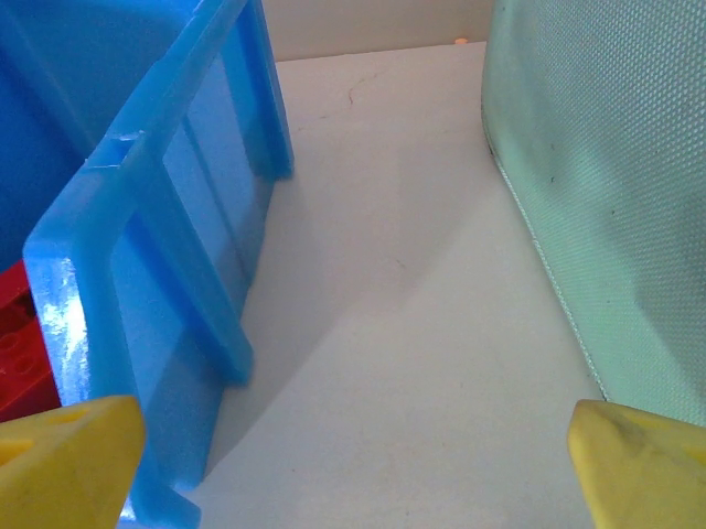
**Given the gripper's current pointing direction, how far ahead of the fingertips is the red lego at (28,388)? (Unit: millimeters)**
55 millimeters

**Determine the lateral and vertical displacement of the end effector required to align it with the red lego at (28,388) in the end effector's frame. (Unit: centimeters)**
12.6 centimeters to the left, 4.4 centimeters down

